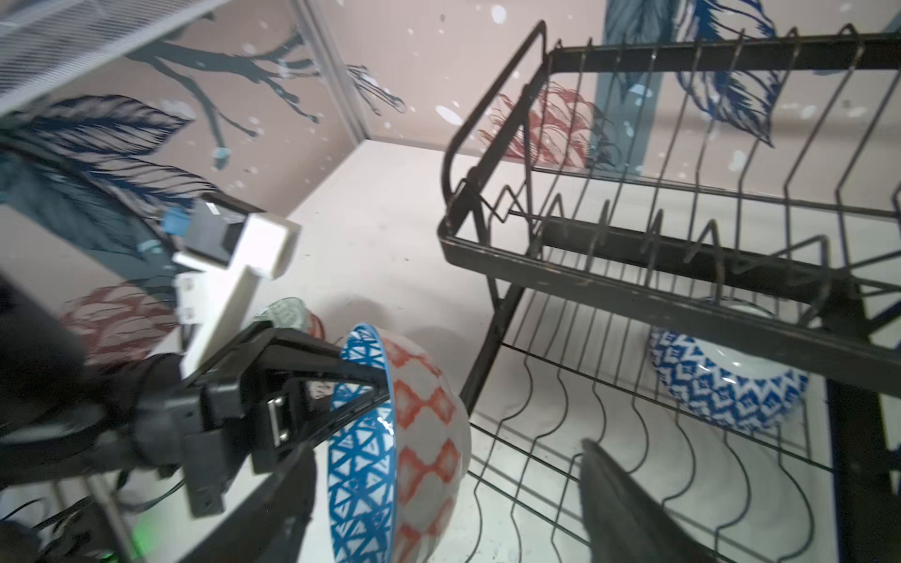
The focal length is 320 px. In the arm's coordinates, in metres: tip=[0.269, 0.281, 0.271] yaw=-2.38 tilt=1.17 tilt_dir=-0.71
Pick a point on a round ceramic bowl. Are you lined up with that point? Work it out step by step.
Round ceramic bowl: at (423, 429)
Spot straight below the gripper: (510, 526)
Error right in the picture ≈ -0.016 m
Error up in the picture ≈ 0.015 m
Picture right, in the arm's axes = (cos(yaw), sin(yaw)) = (cos(-2.38), sin(-2.38)) = (-0.724, -0.690)
Picture up, in the arm's axes = (-sin(yaw), cos(yaw)) = (0.690, -0.724)
Move = error right × picture right + error up × picture up = -0.016 × (-0.724, -0.690) + 0.015 × (0.690, -0.724) = (0.022, 0.000) m
Goal = tip + move = (0.269, 0.281) + (0.022, 0.000) = (0.291, 0.281) m
Distance to move = √(0.022² + 0.000²) = 0.022 m
Lined up (within 0.02 m)? 0.022 ≥ 0.02, so no
